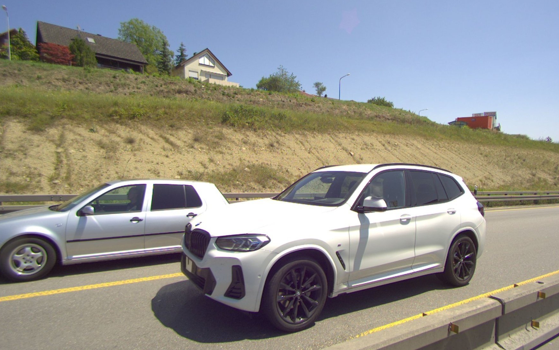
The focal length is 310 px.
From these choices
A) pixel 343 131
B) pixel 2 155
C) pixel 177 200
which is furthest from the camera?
pixel 343 131

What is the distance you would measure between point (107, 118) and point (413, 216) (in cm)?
1610

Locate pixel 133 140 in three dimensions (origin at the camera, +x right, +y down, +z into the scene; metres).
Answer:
(-7.02, -1.57, 15.03)

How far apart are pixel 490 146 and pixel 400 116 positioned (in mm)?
12197

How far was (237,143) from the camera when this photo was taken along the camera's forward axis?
18.3 metres

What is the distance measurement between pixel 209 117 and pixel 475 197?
670 inches

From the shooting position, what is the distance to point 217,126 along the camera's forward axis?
63.0 ft

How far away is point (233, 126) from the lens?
19931mm

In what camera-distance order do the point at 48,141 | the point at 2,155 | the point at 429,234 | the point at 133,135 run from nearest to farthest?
the point at 429,234 < the point at 2,155 < the point at 48,141 < the point at 133,135

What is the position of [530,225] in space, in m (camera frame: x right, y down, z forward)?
(8.19, 1.59, 10.34)

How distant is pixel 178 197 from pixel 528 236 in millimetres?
8822

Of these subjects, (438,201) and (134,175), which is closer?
(438,201)

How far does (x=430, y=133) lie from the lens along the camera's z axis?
113 feet

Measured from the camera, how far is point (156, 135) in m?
16.2

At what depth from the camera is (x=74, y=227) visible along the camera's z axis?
4575 millimetres

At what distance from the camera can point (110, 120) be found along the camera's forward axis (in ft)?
52.1

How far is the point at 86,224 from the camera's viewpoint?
458 cm

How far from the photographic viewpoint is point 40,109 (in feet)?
47.7

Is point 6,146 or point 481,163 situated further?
point 481,163

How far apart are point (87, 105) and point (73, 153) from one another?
14.7 ft

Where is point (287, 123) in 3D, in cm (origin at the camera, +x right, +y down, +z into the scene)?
(56, -370, 2342)

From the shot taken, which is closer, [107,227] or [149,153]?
[107,227]

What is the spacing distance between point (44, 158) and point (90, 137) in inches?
92.1
